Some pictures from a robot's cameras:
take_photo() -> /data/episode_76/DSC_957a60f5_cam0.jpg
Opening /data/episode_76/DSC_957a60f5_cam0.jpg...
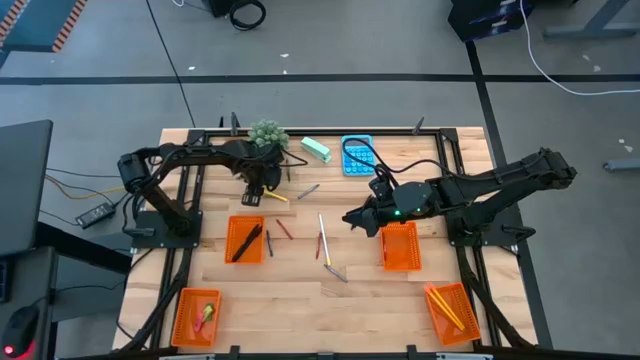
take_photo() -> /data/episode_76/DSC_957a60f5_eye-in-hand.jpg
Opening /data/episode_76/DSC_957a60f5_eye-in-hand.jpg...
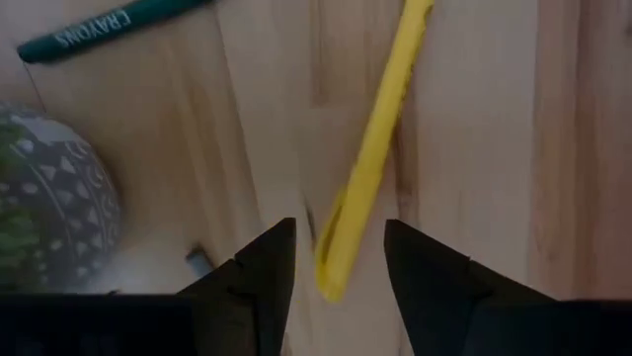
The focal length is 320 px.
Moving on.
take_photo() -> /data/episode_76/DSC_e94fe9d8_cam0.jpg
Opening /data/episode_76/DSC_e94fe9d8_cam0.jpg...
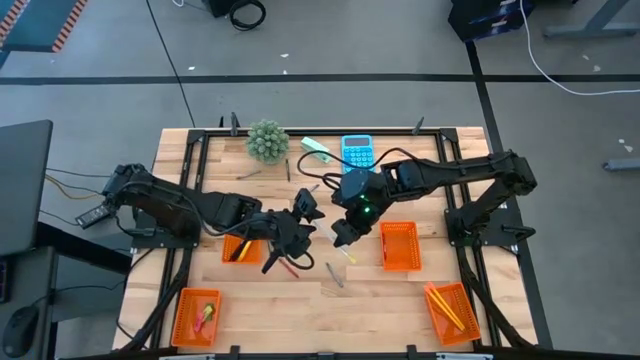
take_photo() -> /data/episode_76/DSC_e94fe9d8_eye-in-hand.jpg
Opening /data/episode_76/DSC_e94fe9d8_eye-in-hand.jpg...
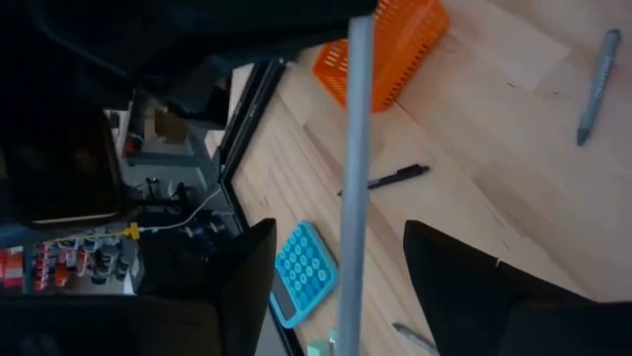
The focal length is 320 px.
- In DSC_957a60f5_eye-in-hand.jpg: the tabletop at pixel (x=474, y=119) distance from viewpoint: 121 mm
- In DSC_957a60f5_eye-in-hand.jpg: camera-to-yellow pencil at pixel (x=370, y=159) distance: 122 mm
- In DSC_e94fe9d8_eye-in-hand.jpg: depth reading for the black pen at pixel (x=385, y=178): 398 mm
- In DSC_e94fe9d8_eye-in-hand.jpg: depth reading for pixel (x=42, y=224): 99 mm
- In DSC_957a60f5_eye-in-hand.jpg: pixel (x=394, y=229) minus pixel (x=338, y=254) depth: -29 mm
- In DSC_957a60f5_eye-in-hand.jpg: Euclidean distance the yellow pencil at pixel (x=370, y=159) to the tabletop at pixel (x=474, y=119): 42 mm
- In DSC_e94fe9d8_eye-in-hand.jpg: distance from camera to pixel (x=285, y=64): 559 mm
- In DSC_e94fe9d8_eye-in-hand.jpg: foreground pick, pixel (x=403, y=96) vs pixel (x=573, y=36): Pixel (x=573, y=36)
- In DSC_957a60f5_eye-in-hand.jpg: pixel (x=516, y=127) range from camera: 120 mm
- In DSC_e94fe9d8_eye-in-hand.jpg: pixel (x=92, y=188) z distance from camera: 115 mm
